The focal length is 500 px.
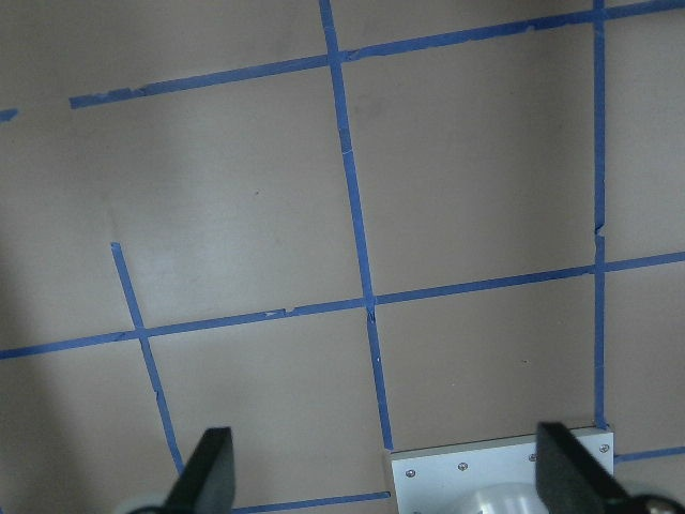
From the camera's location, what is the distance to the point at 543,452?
14.0 cm

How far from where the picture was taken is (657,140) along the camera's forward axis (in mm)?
468

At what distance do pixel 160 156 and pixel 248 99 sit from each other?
103mm

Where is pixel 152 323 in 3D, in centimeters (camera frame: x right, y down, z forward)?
(-20.4, 7.1, 52.9)

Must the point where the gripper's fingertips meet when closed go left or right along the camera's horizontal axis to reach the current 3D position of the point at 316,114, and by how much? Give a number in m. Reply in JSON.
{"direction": "left", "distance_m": 0.038}

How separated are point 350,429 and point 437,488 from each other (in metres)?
0.12

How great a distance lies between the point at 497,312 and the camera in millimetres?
521

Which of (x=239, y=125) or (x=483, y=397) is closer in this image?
(x=239, y=125)

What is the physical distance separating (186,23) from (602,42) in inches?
14.58

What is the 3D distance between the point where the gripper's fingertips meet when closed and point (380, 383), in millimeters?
397

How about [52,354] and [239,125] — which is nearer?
[239,125]

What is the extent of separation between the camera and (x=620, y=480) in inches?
22.98

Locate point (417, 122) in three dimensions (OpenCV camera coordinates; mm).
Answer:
(68, -125, 465)

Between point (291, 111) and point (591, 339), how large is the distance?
0.39m

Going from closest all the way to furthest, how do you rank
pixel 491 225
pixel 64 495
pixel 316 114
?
pixel 316 114 < pixel 491 225 < pixel 64 495

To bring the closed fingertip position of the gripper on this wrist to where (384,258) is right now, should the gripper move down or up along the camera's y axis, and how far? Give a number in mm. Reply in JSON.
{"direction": "up", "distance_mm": 56}

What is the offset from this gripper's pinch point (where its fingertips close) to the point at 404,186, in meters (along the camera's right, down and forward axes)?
(0.046, -0.126, 0.323)

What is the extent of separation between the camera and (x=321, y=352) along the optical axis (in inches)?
21.15

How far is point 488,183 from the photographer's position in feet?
1.58

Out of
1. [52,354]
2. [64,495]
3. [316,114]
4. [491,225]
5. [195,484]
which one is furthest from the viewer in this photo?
[64,495]

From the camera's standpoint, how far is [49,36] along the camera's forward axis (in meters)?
0.45

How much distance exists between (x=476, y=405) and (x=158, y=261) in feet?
1.23

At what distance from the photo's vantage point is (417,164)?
0.48m

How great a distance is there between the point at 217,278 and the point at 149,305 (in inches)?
3.16

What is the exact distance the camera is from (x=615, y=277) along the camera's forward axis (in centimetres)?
50.9

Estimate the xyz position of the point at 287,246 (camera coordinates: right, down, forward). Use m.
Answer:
(-0.058, -0.010, 0.502)

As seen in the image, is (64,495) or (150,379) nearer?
(150,379)
